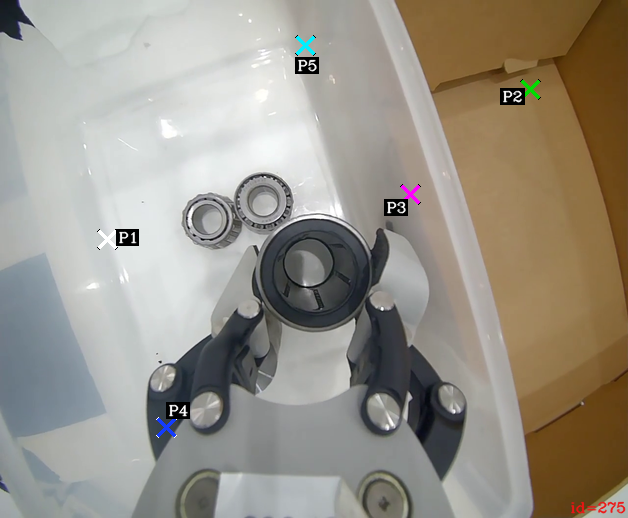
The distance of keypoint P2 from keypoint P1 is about 34.5 centimetres.
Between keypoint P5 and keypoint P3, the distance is 14.5 centimetres.
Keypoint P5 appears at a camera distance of 16.1 centimetres.
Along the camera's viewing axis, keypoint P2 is 16.7 centimetres out.
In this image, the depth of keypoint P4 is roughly 6.1 centimetres.
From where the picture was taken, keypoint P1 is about 16.6 centimetres away.
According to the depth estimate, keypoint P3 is 9.9 centimetres from the camera.
